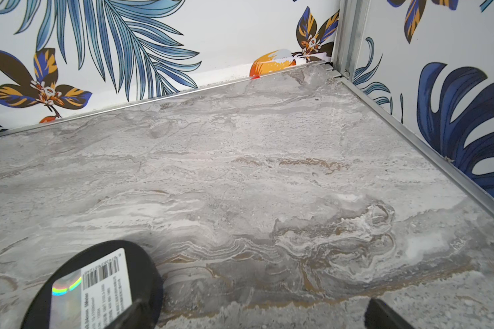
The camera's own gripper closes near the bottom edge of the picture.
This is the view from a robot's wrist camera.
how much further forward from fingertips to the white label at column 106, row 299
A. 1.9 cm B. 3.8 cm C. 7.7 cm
B
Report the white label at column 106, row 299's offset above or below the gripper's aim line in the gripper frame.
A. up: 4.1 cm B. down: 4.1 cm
B
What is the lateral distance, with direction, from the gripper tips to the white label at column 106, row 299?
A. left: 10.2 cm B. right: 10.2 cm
A
